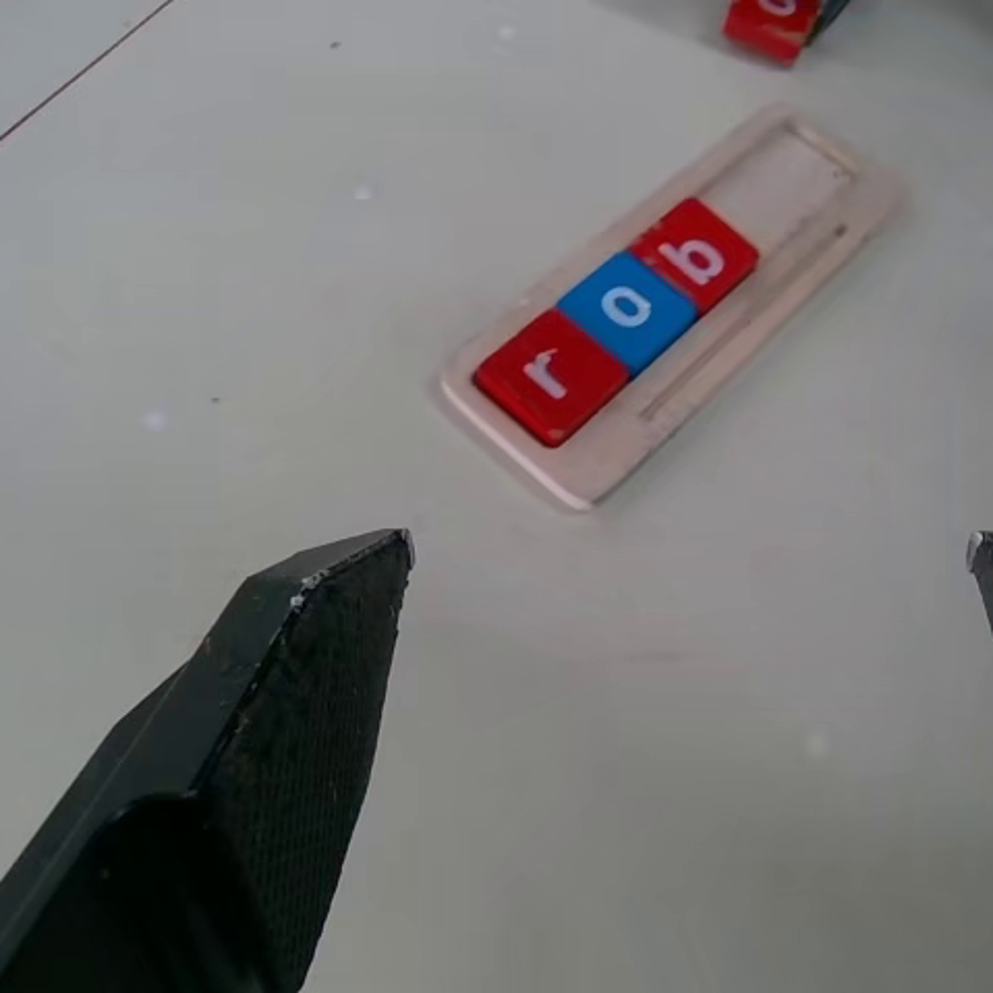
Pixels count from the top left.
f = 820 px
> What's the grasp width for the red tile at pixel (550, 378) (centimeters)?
About 3.1 cm across.
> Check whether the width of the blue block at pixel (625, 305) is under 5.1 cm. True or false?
True
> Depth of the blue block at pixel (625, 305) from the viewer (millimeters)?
The blue block at pixel (625, 305) sits about 237 mm away.
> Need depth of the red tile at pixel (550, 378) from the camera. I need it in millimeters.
About 223 mm from the camera.
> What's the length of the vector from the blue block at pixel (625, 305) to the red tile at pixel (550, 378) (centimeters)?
About 3.4 cm apart.
